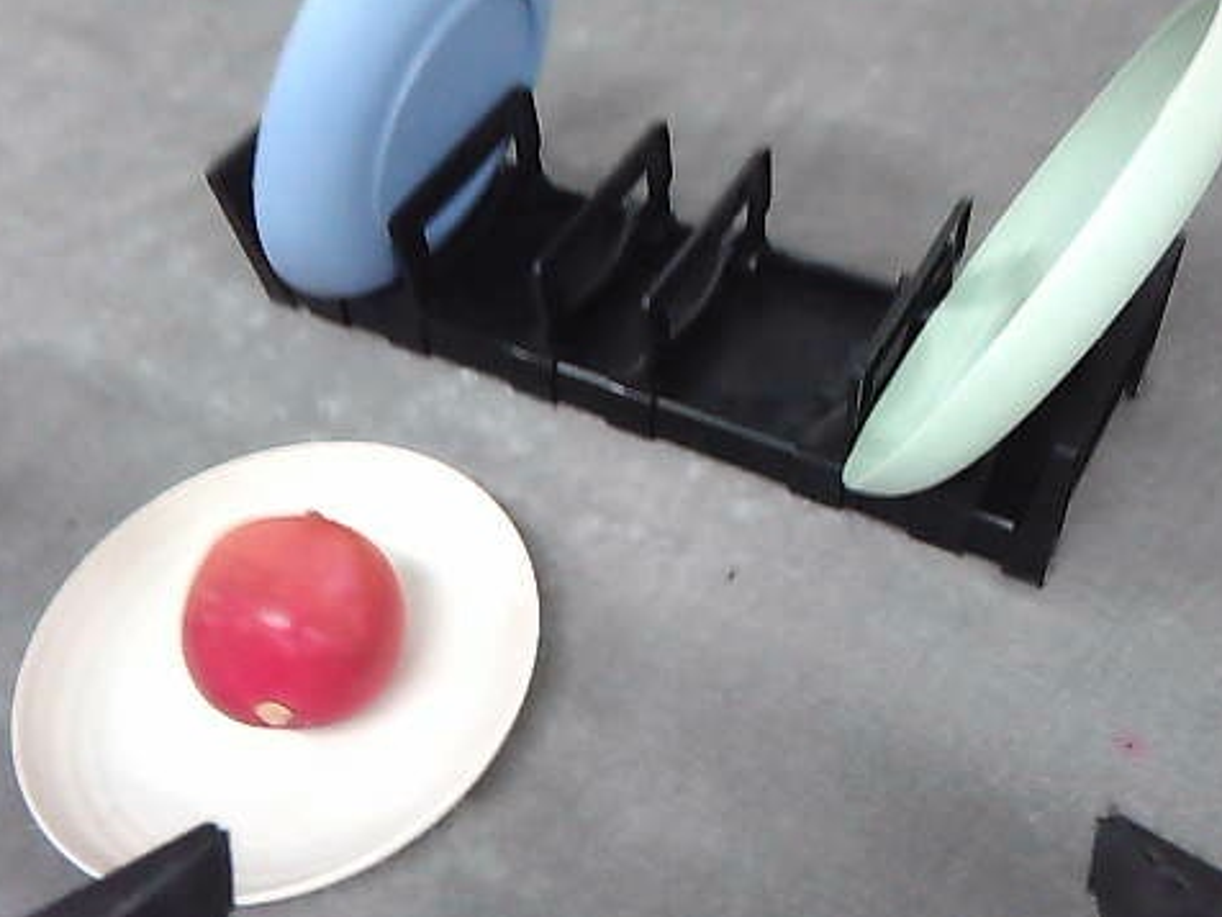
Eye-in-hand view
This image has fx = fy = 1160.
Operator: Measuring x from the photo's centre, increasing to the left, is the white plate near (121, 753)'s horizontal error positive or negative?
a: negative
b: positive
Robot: b: positive
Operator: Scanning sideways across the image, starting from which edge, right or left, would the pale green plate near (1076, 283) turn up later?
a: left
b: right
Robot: a: left
